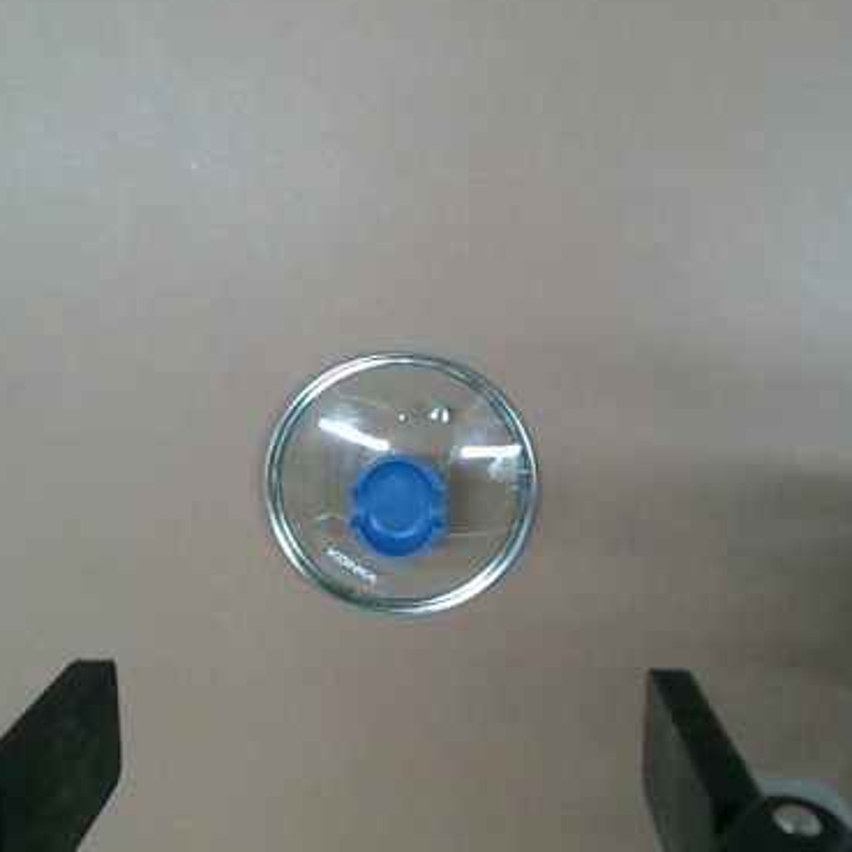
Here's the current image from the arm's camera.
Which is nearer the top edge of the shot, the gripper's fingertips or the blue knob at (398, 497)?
the blue knob at (398, 497)
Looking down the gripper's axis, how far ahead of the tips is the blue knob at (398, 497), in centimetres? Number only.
35.2
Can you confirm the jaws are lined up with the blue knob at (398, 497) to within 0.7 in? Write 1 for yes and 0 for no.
0
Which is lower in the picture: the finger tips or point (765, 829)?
point (765, 829)
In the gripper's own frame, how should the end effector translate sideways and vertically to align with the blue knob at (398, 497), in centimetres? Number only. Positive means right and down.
(-1.4, 3.6)
